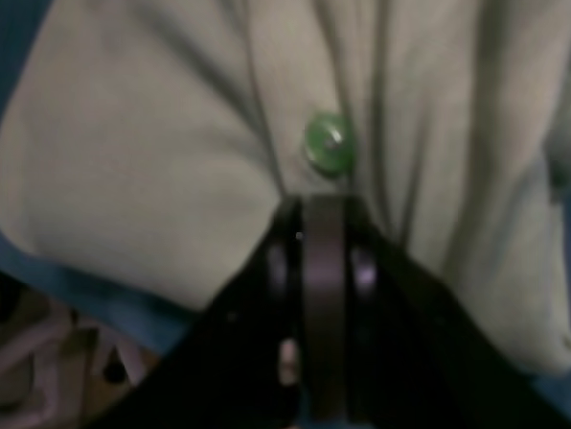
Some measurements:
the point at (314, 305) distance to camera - 8.8 centimeters
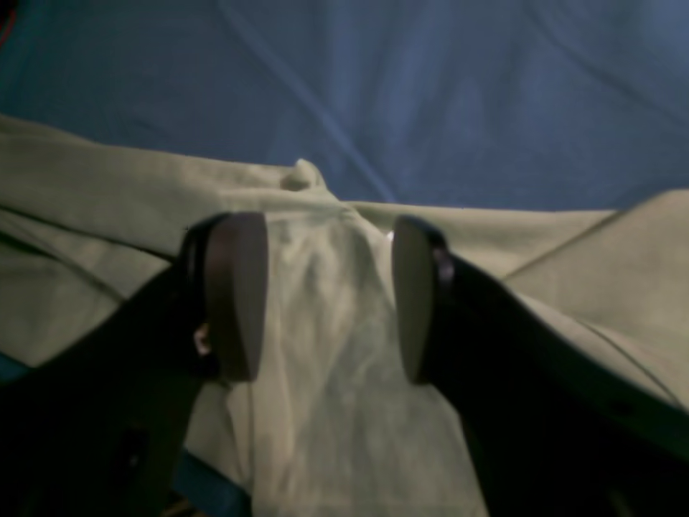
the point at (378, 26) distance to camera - 26.2 centimeters
